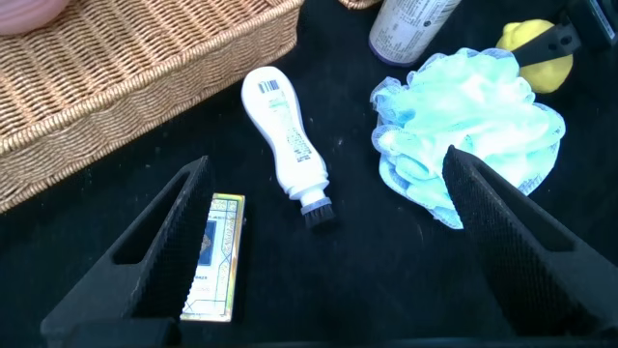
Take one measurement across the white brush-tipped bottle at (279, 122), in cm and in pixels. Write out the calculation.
True span ≈ 14.7 cm
Opposite edges: (257, 68), (320, 222)
Apparent span = sqrt((320 - 257)^2 + (222 - 68)^2) = 166 px
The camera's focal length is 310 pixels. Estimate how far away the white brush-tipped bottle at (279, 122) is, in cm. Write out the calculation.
Depth = focal length * true span / apparent span = 310 * 14.7 / 166 = 27.5 cm
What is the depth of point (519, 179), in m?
0.227
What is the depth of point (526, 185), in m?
0.236
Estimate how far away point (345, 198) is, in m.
0.290
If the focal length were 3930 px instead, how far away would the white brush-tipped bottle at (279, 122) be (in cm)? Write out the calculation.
Depth = focal length * true span / apparent span = 3930 * 14.7 / 166 = 348.0 cm
